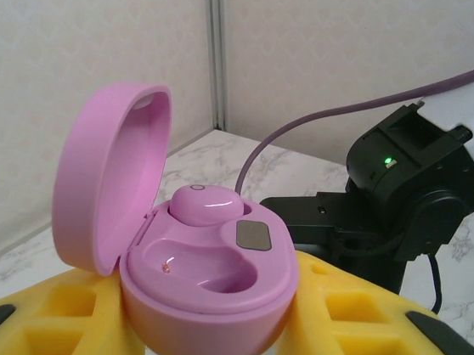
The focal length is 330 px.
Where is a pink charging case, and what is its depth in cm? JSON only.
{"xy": [205, 260], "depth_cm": 7.8}
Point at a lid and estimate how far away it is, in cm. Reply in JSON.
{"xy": [86, 201], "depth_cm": 5.8}
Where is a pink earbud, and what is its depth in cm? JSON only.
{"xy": [197, 205], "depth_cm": 9.3}
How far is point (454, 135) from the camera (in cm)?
20.4
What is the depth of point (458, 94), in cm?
22.0
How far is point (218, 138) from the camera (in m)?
0.906
